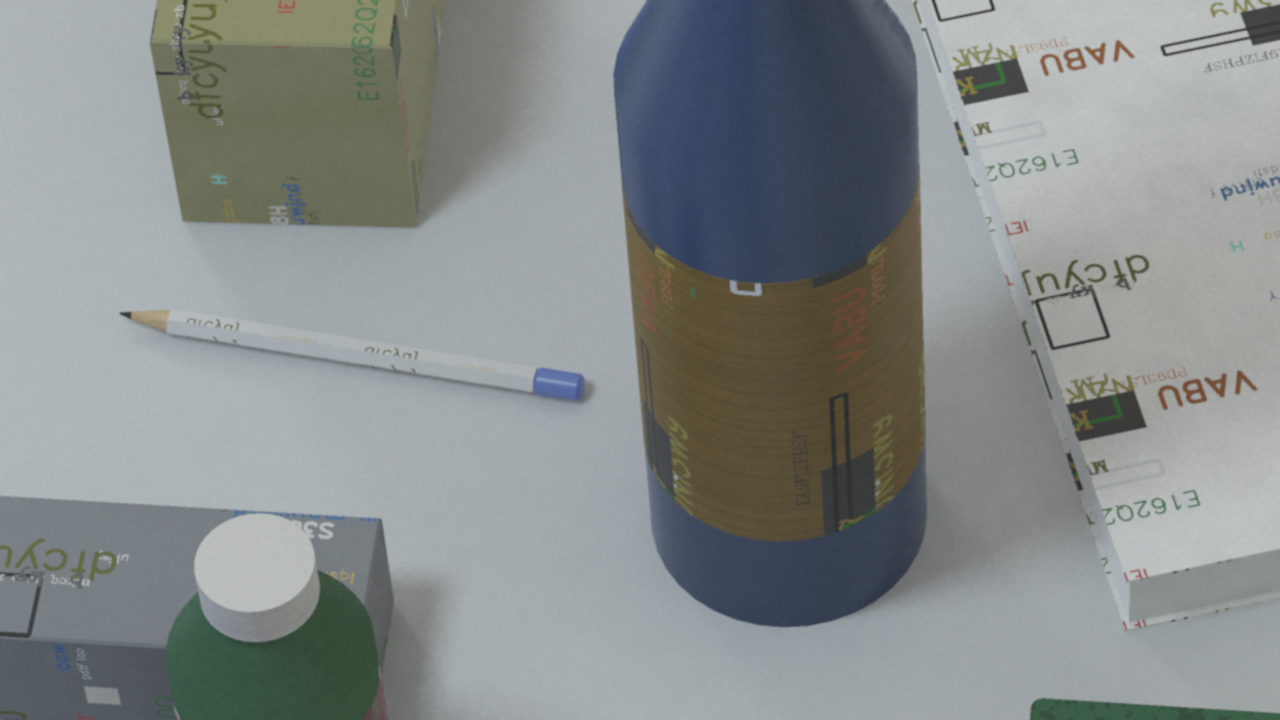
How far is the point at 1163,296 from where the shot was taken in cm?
158.4

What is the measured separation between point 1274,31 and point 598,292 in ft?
0.683

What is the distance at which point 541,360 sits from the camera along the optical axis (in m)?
1.611

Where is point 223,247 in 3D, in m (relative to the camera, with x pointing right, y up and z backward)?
(-0.119, 0.032, -1.642)

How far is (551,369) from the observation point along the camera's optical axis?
160.0cm

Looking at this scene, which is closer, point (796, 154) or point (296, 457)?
point (796, 154)

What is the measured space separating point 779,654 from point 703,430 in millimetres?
85

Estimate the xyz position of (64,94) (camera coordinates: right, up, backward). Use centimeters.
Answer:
(-16.9, 7.8, -168.1)

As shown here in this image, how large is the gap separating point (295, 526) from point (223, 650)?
36 mm

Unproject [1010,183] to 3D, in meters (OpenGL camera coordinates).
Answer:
(0.104, 0.050, -1.611)

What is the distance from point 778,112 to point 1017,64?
0.842 feet

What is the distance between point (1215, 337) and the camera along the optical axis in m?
1.574

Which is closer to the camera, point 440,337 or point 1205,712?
point 1205,712

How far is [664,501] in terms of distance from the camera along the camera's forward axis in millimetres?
1537

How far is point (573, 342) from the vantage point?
63.57 inches

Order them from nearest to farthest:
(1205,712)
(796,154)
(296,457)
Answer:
(796,154) → (1205,712) → (296,457)

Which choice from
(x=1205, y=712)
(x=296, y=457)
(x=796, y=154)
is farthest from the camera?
(x=296, y=457)

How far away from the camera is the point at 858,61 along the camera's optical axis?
1.399 meters

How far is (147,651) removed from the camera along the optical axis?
151.2 cm

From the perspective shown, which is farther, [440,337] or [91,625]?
[440,337]

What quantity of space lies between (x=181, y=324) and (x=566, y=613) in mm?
148

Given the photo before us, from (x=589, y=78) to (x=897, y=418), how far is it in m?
0.214

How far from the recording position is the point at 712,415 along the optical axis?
1.483 meters
